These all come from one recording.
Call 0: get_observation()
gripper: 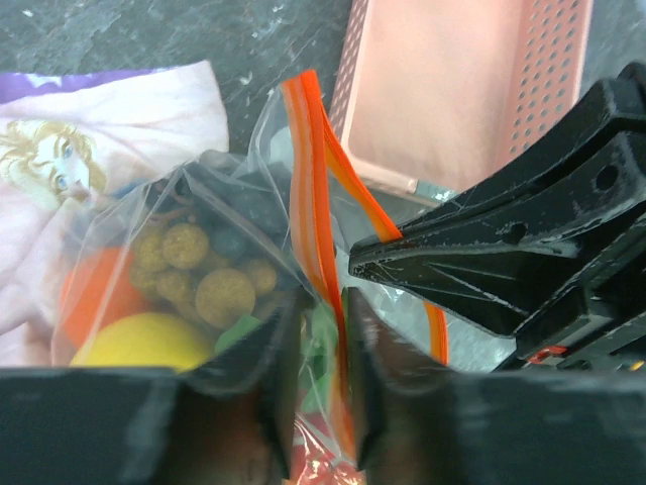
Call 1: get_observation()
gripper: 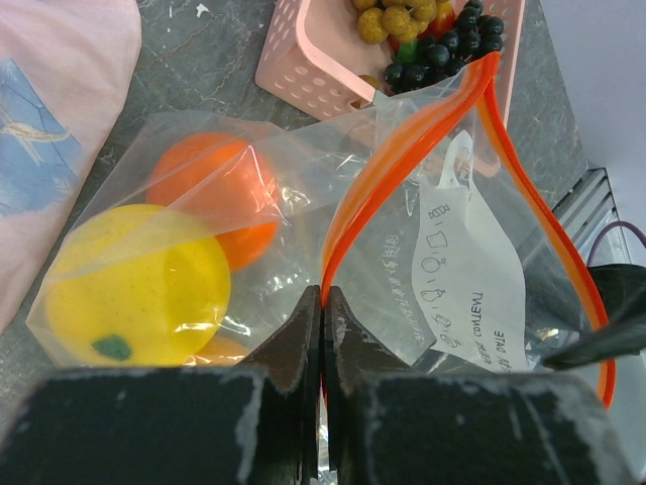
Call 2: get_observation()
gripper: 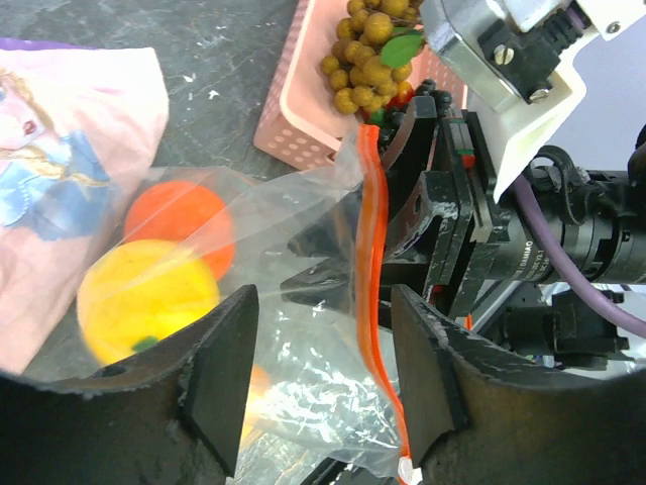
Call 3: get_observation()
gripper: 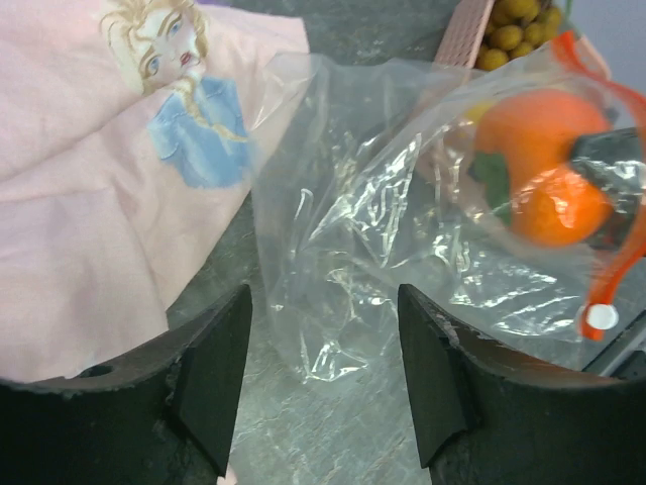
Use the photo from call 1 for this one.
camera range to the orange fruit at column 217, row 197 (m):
0.236
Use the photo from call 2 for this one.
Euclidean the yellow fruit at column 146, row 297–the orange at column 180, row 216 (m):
0.074
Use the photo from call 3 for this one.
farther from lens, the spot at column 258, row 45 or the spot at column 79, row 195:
spot at column 258, row 45
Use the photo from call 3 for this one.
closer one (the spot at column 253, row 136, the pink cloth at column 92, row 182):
pink cloth at column 92, row 182
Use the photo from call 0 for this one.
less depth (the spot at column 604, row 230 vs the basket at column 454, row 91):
spot at column 604, row 230
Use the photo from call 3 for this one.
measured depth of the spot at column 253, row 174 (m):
0.288
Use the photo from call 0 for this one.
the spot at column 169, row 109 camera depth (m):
0.297
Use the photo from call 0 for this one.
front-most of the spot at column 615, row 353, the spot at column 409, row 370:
spot at column 409, row 370
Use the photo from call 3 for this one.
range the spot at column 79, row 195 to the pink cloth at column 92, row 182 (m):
0.018
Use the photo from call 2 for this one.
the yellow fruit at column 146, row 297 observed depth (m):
0.216
